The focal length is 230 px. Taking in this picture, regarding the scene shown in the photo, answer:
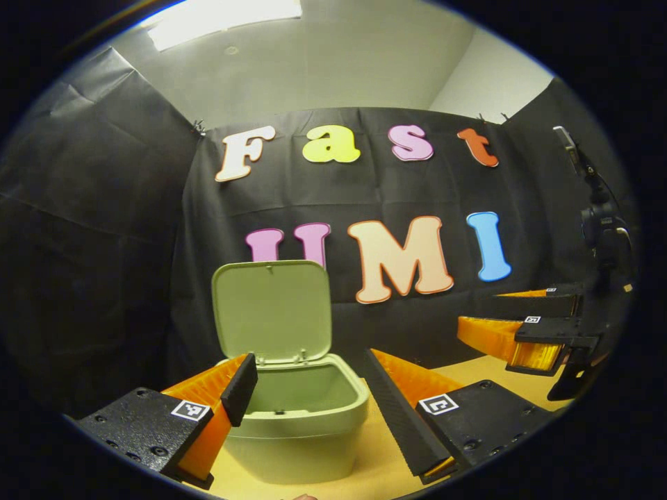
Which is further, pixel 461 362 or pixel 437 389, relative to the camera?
pixel 461 362

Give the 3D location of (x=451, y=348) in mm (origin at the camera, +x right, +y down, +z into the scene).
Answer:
(453, 409, 669)

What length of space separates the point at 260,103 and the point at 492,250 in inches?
88.08

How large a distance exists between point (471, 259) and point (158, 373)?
49.38 inches

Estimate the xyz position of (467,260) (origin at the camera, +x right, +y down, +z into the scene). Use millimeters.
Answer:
(492, 41, 702)

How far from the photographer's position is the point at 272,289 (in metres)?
0.338

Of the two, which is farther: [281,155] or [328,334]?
[281,155]

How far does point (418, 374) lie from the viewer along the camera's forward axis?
0.334ft

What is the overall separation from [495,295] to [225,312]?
87.2 centimetres

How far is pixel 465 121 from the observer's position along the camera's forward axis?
80.6 centimetres

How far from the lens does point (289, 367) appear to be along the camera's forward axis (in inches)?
12.70

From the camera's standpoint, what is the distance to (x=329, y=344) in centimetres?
35.8

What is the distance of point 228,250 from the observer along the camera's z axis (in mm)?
757

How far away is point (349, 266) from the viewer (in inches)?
28.40

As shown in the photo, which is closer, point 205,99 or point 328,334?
point 328,334

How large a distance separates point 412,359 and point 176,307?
923 millimetres

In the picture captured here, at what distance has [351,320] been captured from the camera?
2.288 feet

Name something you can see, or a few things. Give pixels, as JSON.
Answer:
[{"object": "pale green desktop bin", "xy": [297, 423]}, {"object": "wooden table", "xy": [379, 464]}]
